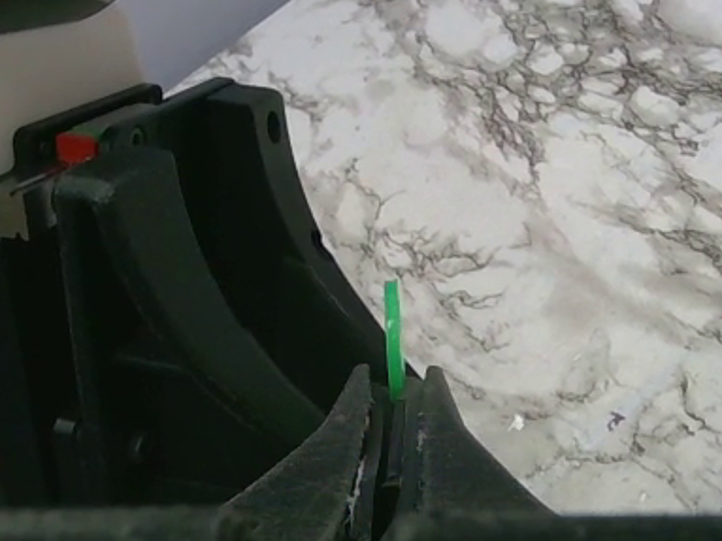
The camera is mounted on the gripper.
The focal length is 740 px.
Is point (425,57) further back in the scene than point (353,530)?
Yes
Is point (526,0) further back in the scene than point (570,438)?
Yes
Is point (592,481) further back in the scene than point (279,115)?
Yes
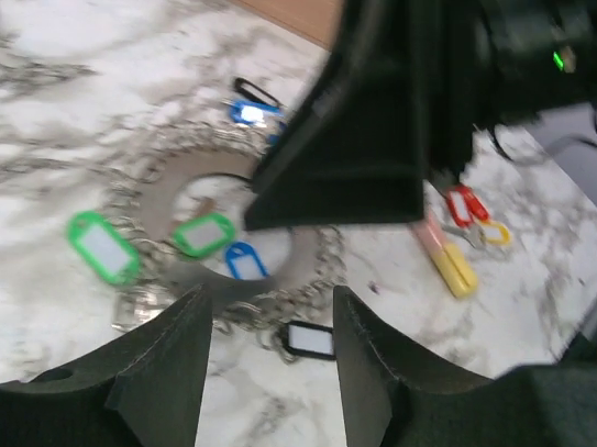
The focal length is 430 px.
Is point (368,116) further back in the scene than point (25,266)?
No
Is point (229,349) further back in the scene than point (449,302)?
No
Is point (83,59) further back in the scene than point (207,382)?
Yes
